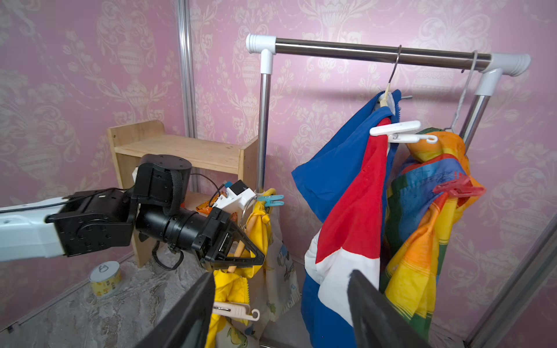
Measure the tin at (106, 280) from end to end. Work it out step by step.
Real span ≈ 9.3 cm
Edge pixels: (102, 263), (109, 293)
Apparent span = sqrt((109 - 102)^2 + (293 - 263)^2) = 31 px
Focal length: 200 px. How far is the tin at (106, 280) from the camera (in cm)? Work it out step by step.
Distance = focal length * real span / apparent span = 200 * 9.3 / 31 = 60.0 cm
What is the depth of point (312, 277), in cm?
32.6
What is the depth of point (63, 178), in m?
0.592
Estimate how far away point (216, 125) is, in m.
0.872
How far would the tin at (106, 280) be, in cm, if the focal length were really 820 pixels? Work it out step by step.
Distance = focal length * real span / apparent span = 820 * 9.3 / 31 = 246.0 cm
